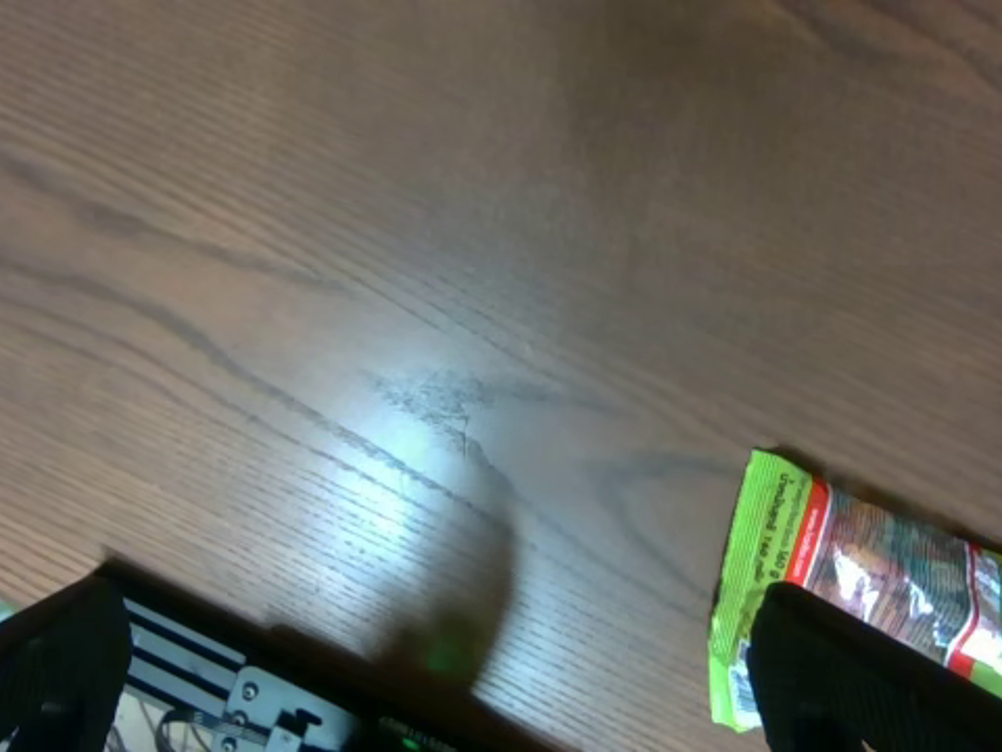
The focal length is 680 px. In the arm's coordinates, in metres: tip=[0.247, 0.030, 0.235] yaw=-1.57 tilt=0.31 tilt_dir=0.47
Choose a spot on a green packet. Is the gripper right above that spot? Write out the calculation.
Green packet: at (986, 615)
Where the gripper would land: (501, 356)
Gap right in the picture ~ 0.214 m
Gap up in the picture ~ -0.100 m
Picture right, in the arm's axes = (cos(yaw), sin(yaw)) = (cos(-1.57), sin(-1.57)) = (0.001, -1.000)
Picture up, in the arm's axes = (-sin(yaw), cos(yaw)) = (1.000, 0.001)
Move = gap right * picture right + gap up * picture up = 0.214 * (0.001, -1.000) + (-0.100) * (1.000, 0.001) = (-0.100, -0.214) m
Target = tip + move = (0.247, 0.030) + (-0.100, -0.214) = (0.147, -0.184) m
Length of the move = sqrt((-0.100)**2 + (-0.214)**2) = 0.236 m
Lined up (within 0.02 m)? 0.236 >= 0.02, so no
